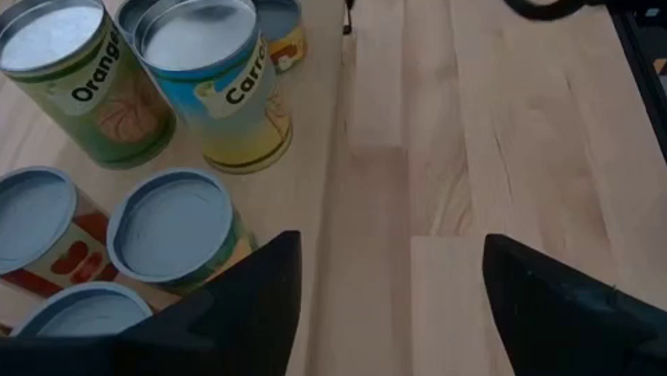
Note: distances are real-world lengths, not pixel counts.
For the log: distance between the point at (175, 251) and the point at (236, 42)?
112 mm.

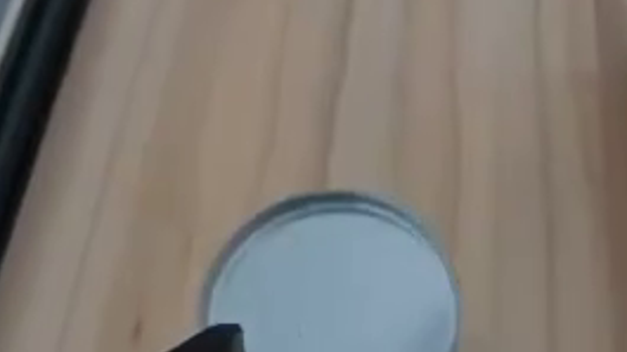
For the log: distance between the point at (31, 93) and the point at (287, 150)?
122 mm.

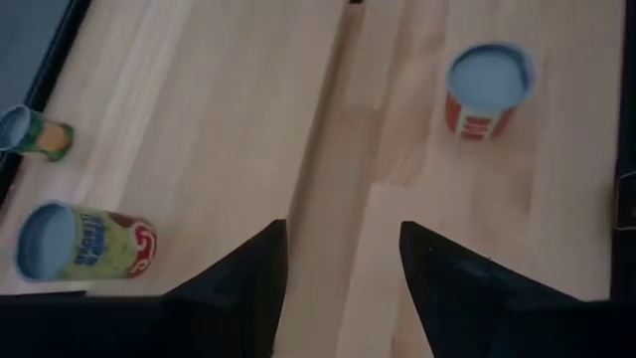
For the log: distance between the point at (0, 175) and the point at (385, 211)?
553 mm.

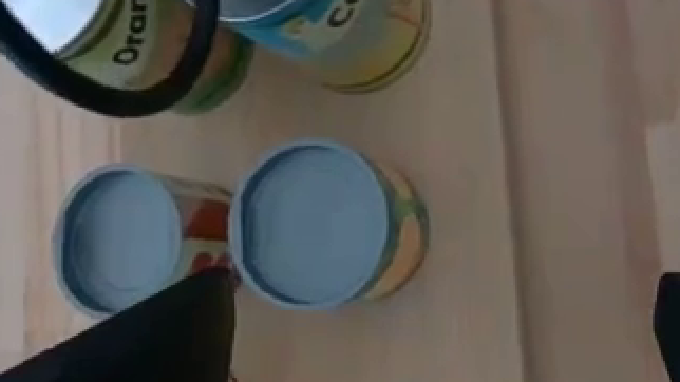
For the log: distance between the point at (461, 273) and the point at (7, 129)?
328 mm.

